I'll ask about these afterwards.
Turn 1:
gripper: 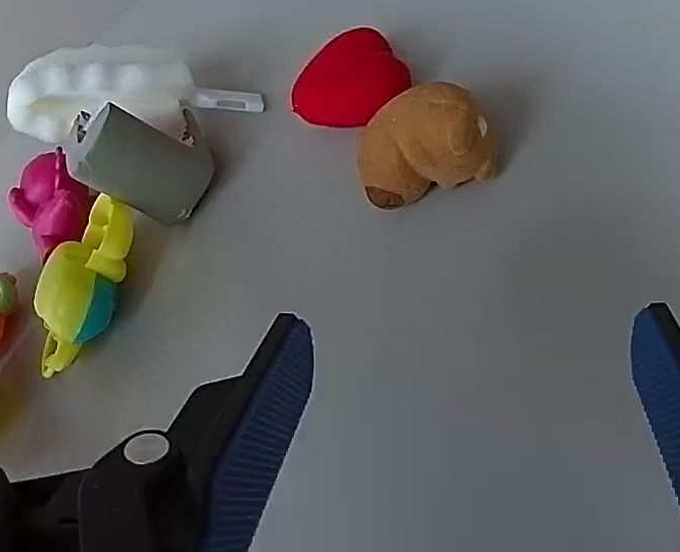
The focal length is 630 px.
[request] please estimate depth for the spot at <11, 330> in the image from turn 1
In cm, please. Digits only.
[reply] 28.1
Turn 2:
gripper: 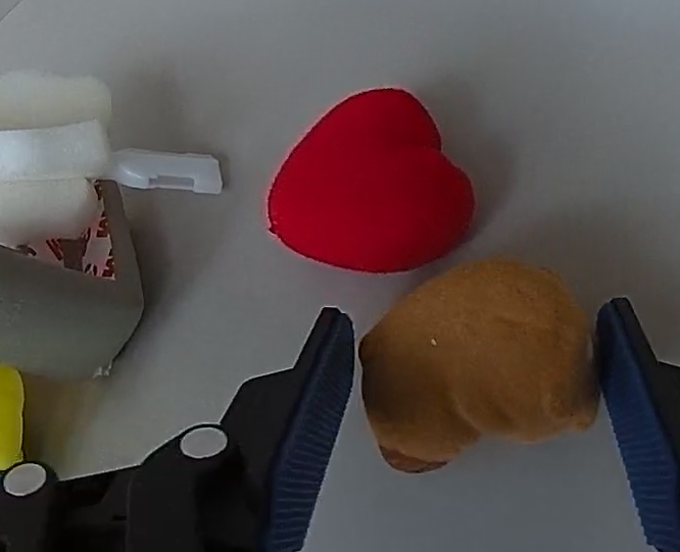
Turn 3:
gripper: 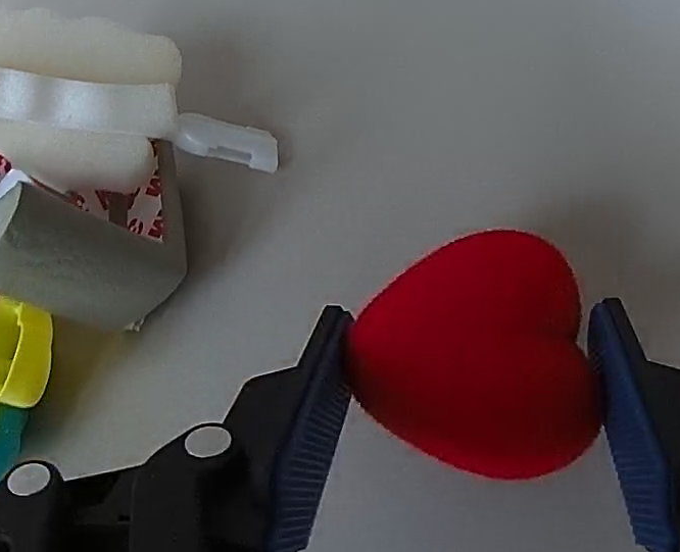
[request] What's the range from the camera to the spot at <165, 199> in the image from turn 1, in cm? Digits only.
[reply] 23.9
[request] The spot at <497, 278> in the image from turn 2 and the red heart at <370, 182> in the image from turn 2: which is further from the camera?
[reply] red heart at <370, 182> in the image from turn 2
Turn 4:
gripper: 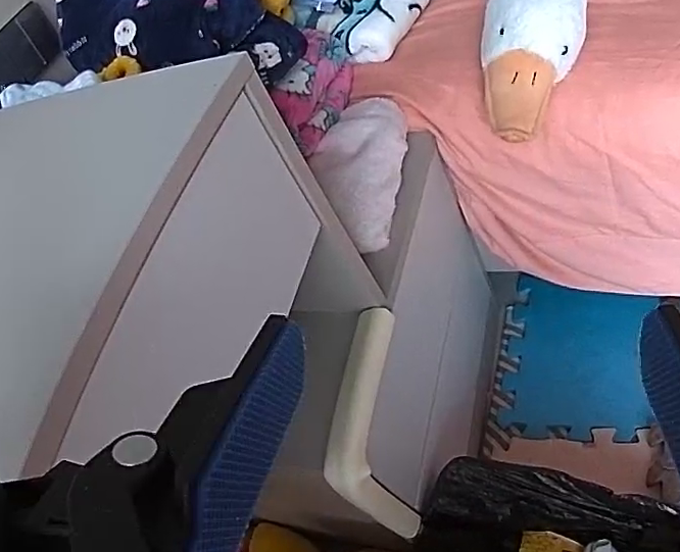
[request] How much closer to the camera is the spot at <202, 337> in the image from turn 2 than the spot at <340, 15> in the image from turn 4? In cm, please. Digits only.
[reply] 68.6
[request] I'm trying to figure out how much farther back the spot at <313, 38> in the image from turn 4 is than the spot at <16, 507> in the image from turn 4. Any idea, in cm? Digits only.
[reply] 70.1
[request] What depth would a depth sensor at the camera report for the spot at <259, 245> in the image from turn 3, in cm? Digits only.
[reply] 17.6
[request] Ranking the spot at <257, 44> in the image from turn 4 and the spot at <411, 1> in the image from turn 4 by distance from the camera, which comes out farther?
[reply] spot at <411, 1> in the image from turn 4
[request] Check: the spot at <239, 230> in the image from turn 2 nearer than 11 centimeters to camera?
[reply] no
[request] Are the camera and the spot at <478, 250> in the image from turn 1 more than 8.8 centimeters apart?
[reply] yes
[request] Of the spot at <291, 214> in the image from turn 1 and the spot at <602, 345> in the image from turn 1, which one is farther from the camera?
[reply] spot at <291, 214> in the image from turn 1
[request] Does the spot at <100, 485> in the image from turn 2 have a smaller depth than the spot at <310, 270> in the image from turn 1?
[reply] yes
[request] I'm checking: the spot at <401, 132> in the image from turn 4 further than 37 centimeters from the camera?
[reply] yes
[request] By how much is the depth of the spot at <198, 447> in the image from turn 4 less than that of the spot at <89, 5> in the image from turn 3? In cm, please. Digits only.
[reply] 18.0
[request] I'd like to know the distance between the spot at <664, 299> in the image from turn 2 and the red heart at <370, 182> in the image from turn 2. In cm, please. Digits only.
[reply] 6.9
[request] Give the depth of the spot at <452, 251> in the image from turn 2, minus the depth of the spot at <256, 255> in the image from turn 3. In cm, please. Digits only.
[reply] -3.0
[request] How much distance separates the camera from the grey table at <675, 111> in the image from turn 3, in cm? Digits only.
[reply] 16.0
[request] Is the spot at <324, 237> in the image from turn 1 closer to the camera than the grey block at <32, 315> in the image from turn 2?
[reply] no
